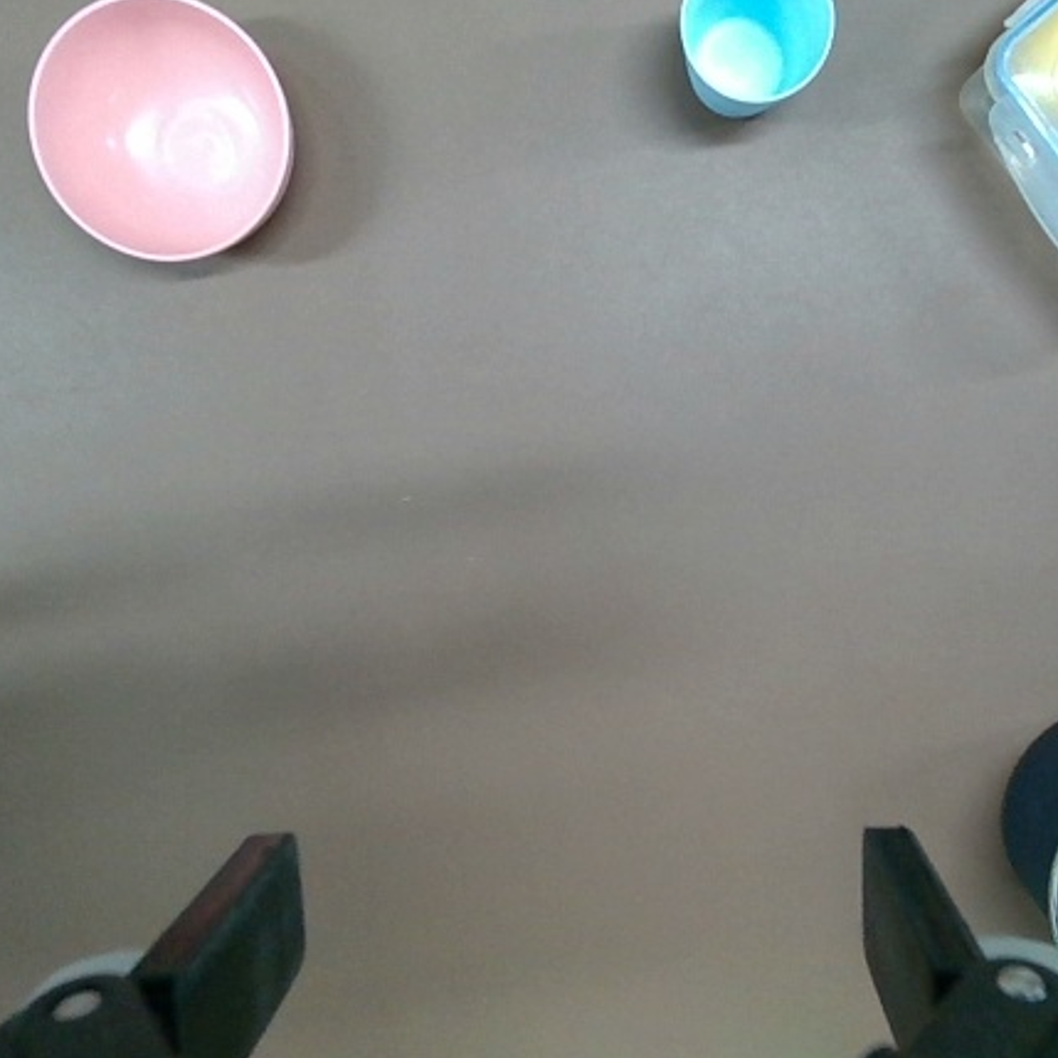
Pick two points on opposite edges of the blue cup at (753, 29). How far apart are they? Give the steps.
Physical size ≈ 8.3 cm
Edges: (681, 29), (832, 29)
Size in pixels = 832 - 681 = 151 px
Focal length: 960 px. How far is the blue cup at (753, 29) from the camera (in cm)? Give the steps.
Distance from the camera = focal length × physical size / size in pixels = 960 × 8.3 / 151 = 52.8 cm
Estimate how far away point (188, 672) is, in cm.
60.0
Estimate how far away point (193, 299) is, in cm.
56.4
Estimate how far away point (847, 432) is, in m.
0.586
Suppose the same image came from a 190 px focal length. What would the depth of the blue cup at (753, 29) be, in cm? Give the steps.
Distance from the camera = focal length × physical size / size in pixels = 190 × 8.3 / 151 = 10.4 cm
